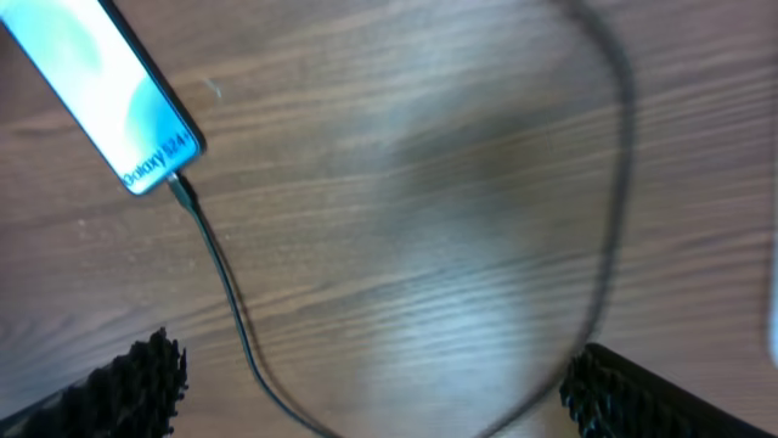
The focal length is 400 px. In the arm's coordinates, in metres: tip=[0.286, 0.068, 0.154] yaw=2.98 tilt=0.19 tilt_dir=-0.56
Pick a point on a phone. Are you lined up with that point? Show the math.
Phone: at (74, 35)
Spot straight below the gripper: (432, 182)
Gap right in the image ≈ -0.233 m
Gap up in the image ≈ 0.087 m
Image right, in the arm's axes = (cos(yaw), sin(yaw)) = (cos(2.98), sin(2.98)) = (-0.987, 0.161)
Image up, in the arm's axes = (-sin(yaw), cos(yaw)) = (-0.161, -0.987)
Move = gap right × image right + gap up × image up = -0.233 × (-0.987, 0.161) + 0.087 × (-0.161, -0.987) = (0.216, -0.123) m
Target = tip + move = (0.286, 0.068) + (0.216, -0.123) = (0.502, -0.055) m
Length of the move = √(0.216² + (-0.123)²) = 0.249 m
Lined up (within 0.02 m)? 0.249 ≥ 0.02, so no
